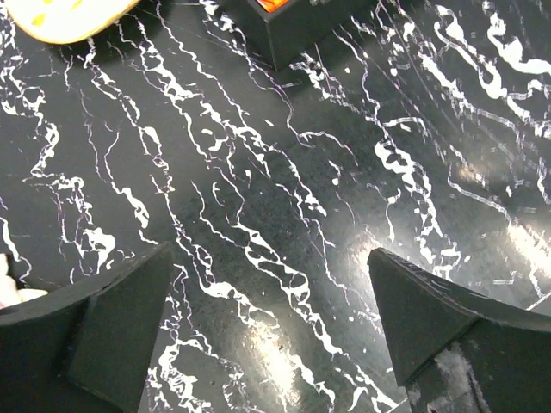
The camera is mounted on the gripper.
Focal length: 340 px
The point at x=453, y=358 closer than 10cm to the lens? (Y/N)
Y.
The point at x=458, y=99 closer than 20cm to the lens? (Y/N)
N.
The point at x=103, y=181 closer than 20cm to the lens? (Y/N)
N.
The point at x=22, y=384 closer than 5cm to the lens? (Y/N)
N.
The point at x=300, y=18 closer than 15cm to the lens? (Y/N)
N.
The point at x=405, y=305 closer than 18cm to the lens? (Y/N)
Y.
